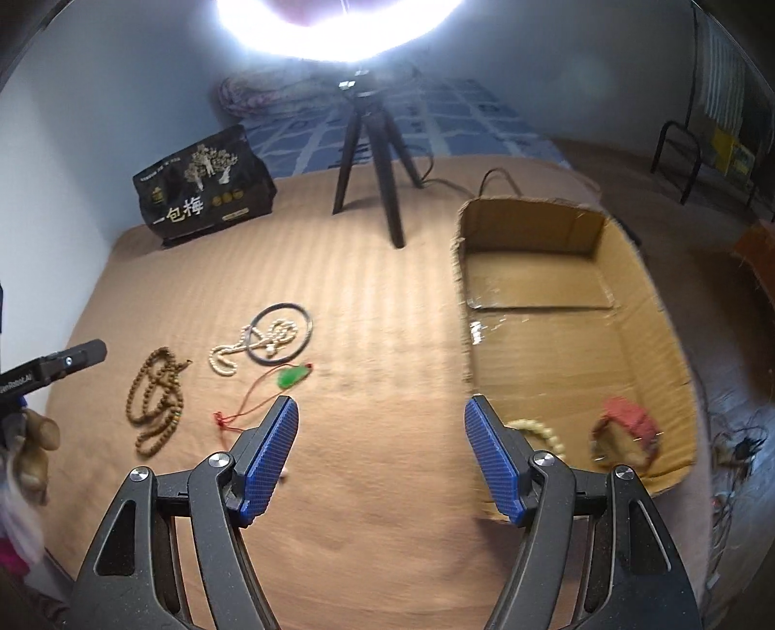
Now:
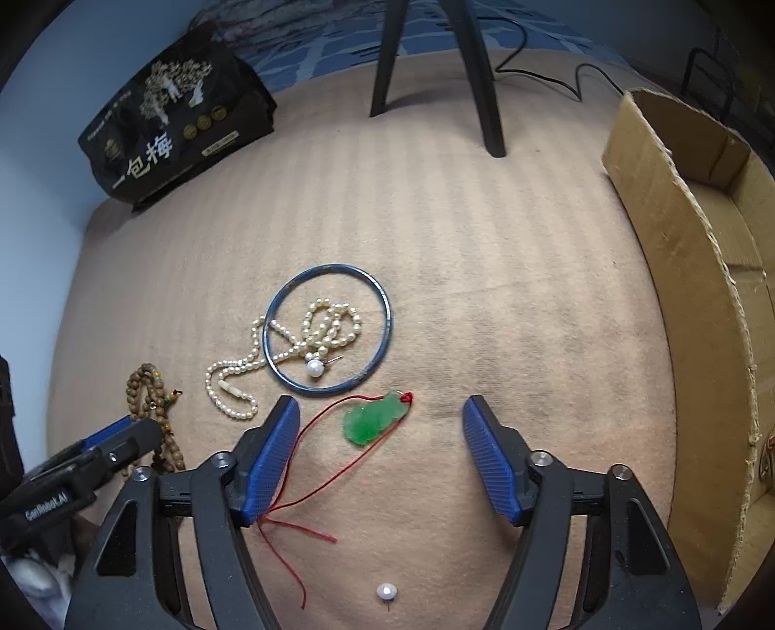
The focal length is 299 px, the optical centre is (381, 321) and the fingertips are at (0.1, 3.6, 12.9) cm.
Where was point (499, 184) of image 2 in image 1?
[387, 266]
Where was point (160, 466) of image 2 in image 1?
[165, 405]
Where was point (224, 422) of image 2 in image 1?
[216, 377]
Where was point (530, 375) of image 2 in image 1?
[371, 360]
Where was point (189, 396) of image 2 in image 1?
[196, 364]
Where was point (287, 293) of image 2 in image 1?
[263, 315]
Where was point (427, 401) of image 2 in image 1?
[318, 369]
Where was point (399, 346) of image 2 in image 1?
[311, 343]
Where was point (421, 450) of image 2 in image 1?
[310, 391]
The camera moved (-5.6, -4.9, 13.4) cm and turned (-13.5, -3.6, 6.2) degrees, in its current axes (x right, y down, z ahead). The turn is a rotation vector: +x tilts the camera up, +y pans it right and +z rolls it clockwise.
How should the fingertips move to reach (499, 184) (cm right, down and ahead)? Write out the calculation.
Match in image 1: (387, 266)
Lens distortion: too large to triangulate
Depth ≈ 15.6 cm
Right of the camera ≈ 7.1 cm
Down from the camera ≈ -8.3 cm
Offset = (right, down, depth) - fingertips = (7.1, -8.3, 15.6) - (0.1, 3.6, 12.9) = (7.0, -11.9, 2.7) cm
Between the fingers? no
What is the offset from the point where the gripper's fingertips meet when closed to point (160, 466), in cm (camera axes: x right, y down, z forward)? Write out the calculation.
Match in image 1: (165, 405)
Lens distortion: too large to triangulate
Depth ≈ 14.1 cm
Right of the camera ≈ -14.8 cm
Down from the camera ≈ 9.7 cm
Offset = (right, down, depth) - fingertips = (-14.8, 9.7, 14.1) - (0.1, 3.6, 12.9) = (-14.9, 6.1, 1.2) cm
Between the fingers? no
